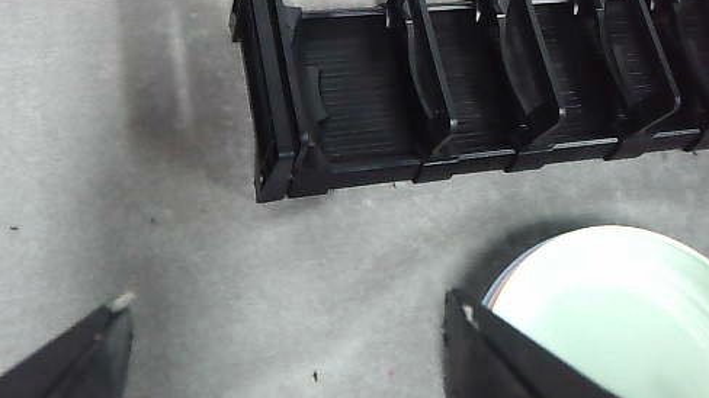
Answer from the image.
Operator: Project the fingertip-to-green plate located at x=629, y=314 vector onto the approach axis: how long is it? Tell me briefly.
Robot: Approximately 24.0 centimeters.
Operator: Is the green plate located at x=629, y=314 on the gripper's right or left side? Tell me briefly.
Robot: Right, I think.
